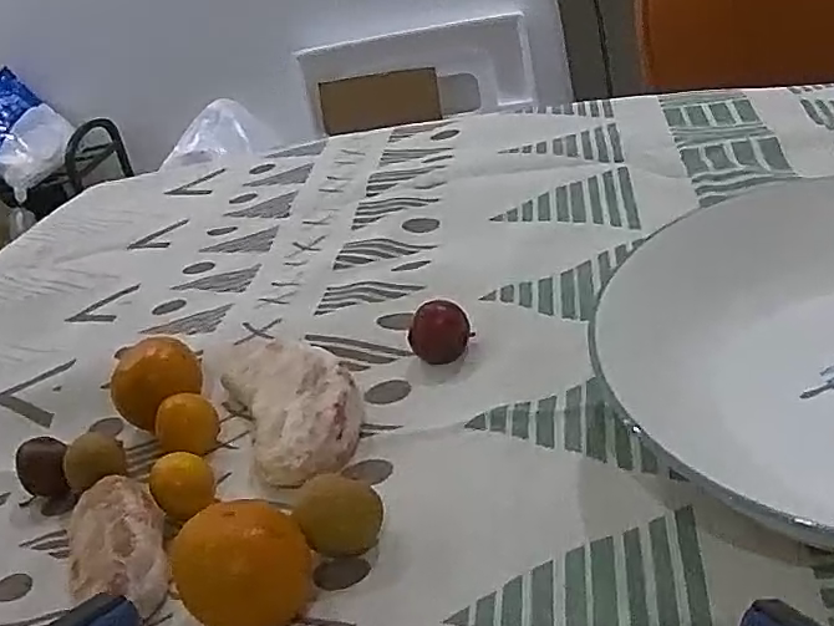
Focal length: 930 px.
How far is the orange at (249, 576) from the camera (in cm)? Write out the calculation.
Actual size: about 4.2 cm
Edges: (198, 512), (287, 624)
Size in the image = sqrt((287 - 198)^2 + (624 - 512)^2) = 143 px
Distance from the camera = focal length * actual size / size in the image = 930 * 4.2 / 143 = 27.3 cm
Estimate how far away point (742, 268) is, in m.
0.342
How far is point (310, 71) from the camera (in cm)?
181.8
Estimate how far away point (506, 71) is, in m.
1.770
